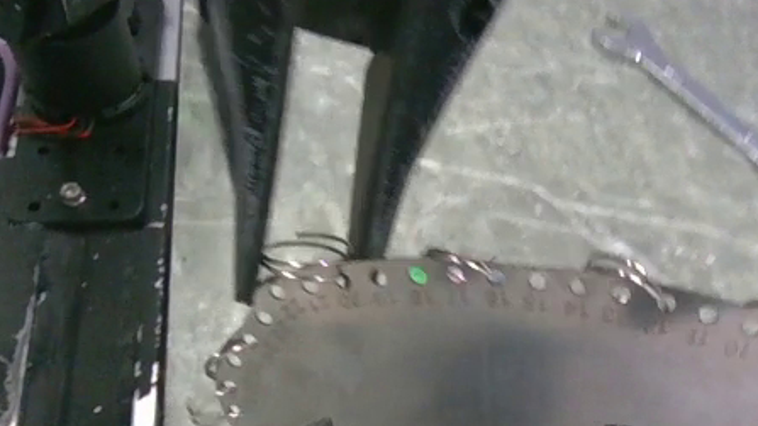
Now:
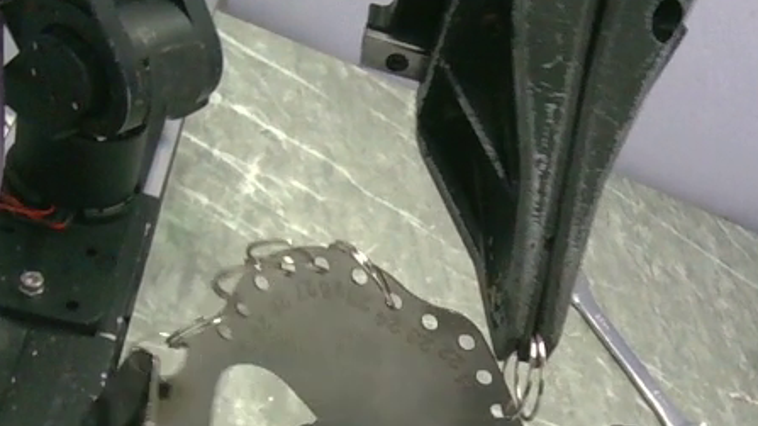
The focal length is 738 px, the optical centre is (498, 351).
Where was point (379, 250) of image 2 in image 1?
hidden
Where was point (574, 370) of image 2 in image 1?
[646, 137]
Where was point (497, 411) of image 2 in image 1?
moved
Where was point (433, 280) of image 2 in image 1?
[470, 83]
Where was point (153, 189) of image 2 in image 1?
[168, 73]
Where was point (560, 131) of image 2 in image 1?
out of view
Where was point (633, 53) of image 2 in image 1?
moved
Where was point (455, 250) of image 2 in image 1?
[490, 43]
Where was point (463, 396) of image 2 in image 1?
moved
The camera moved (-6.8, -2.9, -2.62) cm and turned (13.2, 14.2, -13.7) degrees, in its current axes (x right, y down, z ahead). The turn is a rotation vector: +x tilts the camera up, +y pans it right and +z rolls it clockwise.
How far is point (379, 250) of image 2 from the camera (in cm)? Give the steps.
In image 1: hidden, so can't triangulate
Depth ≈ 54.0 cm
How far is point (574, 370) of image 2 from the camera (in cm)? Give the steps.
In image 1: (646, 137)
Lens distortion: small
Corrected for the turn = (646, 137) rotated by (-13.2, -14.2, 13.7) degrees = (484, 332)
Parallax in x = 484 − 574 = -90 px
Pixels from centre = 484 − 498 = -14 px
Depth = (focal length × move right − pixels from centre × move ahead) / parallax = (738 × (-6.8) − (-14) × (-2.62)) / (-90) = (-5018.4 − 36.68) / (-90) = -5055.08 / (-90) = 56.2 cm
